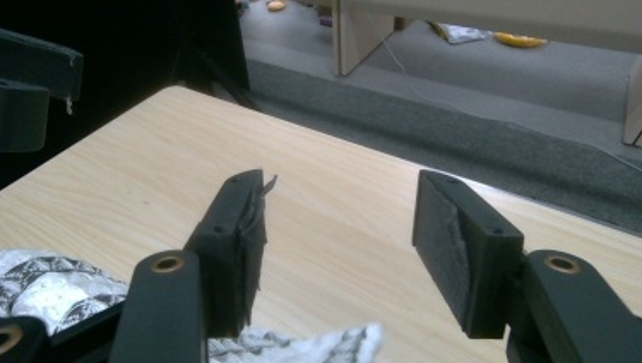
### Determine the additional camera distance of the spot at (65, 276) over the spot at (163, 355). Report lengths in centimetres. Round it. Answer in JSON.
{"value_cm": 8}

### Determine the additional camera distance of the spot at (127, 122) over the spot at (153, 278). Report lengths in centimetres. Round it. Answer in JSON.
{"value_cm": 47}

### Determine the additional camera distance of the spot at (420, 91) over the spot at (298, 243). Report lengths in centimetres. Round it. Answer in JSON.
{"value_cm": 128}

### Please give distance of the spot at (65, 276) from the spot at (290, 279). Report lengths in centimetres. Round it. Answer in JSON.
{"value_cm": 23}

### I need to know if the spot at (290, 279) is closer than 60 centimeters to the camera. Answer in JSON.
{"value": true}

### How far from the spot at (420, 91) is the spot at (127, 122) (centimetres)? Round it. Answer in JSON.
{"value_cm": 136}

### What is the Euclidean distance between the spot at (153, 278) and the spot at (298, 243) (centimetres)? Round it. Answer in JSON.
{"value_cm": 31}

